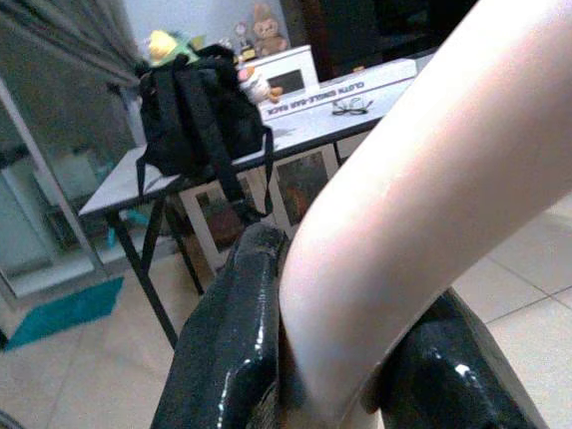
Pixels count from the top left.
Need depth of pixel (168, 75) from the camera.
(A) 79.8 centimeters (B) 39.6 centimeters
A
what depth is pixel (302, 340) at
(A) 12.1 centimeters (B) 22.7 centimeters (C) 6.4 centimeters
C
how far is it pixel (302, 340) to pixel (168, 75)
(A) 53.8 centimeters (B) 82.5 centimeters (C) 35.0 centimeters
B
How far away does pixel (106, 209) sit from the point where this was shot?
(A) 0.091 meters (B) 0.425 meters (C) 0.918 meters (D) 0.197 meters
C
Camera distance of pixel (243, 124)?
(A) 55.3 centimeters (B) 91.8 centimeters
B
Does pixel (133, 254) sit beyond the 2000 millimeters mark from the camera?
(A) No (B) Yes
A
